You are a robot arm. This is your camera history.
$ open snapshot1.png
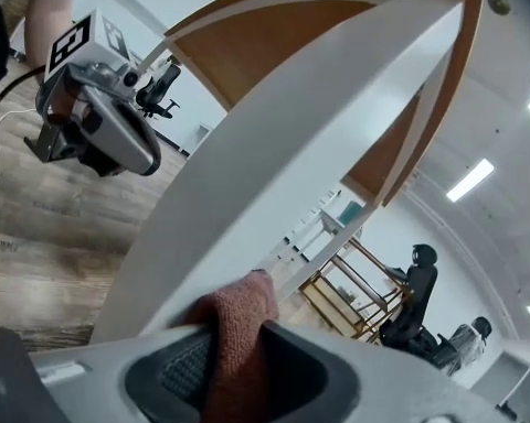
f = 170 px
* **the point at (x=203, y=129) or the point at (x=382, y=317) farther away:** point at (x=203, y=129)
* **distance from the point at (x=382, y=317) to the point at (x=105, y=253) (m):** 1.66
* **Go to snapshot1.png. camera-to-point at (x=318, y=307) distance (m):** 1.28
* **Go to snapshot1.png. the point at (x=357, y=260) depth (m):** 3.43
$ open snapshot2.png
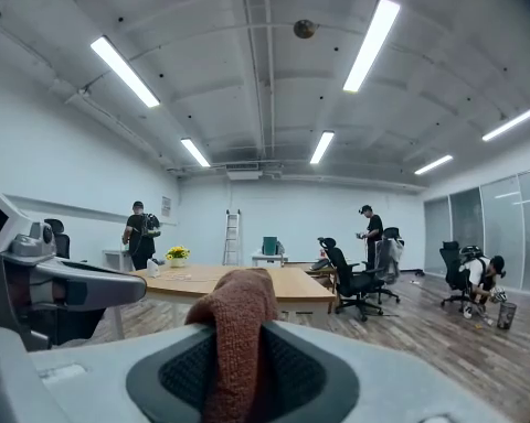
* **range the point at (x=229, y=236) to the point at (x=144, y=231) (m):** 2.52
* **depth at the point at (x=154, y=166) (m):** 3.88
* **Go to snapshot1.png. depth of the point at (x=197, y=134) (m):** 3.17
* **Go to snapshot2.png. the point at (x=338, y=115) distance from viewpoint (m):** 3.42
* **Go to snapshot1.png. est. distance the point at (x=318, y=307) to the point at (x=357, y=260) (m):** 2.70
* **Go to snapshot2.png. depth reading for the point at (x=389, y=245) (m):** 2.27
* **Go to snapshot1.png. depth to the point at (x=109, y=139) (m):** 0.10
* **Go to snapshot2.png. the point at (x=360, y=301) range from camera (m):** 1.96
